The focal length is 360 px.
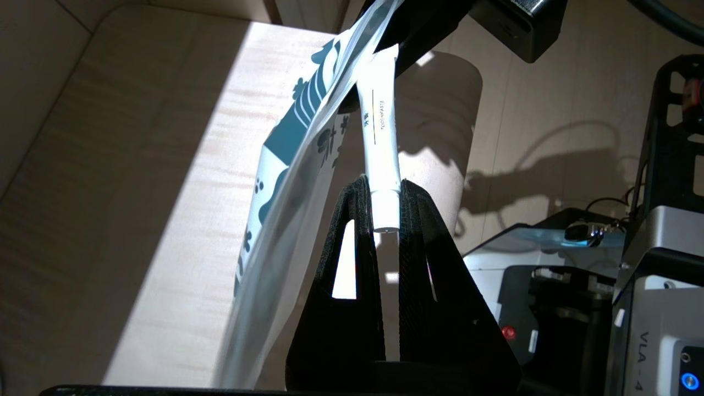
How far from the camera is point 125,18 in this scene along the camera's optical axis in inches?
13.46

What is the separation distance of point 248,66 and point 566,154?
1039 mm

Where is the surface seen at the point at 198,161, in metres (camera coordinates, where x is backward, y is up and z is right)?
(-0.292, 0.034, -0.123)

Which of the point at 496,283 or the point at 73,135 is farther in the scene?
the point at 496,283

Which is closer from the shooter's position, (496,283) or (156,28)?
(156,28)

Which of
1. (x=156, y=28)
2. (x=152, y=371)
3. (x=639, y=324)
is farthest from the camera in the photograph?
(x=639, y=324)

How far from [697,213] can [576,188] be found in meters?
0.661

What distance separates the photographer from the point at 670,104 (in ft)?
1.537

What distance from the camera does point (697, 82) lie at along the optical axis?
0.448m

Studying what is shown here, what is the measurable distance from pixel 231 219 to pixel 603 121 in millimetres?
1203

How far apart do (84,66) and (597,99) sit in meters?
1.283

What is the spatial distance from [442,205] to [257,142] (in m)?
0.156

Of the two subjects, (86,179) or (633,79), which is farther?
(633,79)

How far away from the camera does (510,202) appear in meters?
1.022

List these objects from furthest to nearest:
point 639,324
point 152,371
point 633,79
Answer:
point 633,79 → point 639,324 → point 152,371

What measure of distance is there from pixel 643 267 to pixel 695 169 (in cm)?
14.4

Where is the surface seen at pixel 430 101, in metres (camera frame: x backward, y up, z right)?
(-0.289, 0.083, 0.066)

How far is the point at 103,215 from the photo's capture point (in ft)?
0.940

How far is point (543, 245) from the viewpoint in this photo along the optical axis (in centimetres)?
74.7

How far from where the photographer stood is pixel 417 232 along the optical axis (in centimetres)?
10.0

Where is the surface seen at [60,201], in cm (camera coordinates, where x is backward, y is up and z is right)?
(-29.4, 0.2, -23.8)

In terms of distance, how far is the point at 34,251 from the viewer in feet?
0.931

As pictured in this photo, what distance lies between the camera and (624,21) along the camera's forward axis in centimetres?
115.9
